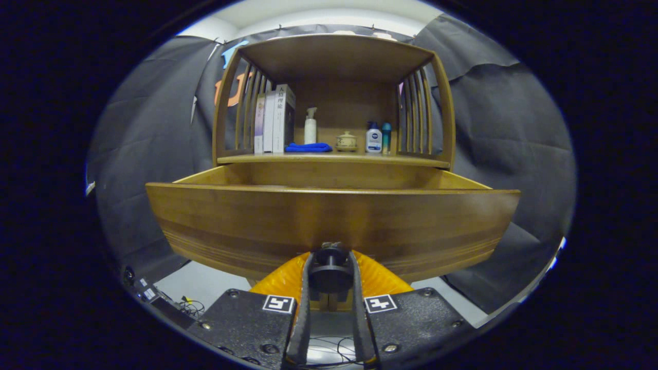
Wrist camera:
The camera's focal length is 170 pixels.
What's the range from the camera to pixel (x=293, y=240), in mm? The depth is 138 millimetres.
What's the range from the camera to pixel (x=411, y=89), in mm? The depth is 429 millimetres.
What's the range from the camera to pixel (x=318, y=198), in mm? The depth is 127 millimetres.
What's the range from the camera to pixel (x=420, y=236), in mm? The depth is 137 millimetres.
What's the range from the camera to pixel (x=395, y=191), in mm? The depth is 127 millimetres.
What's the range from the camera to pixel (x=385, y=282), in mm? The depth is 82 millimetres.
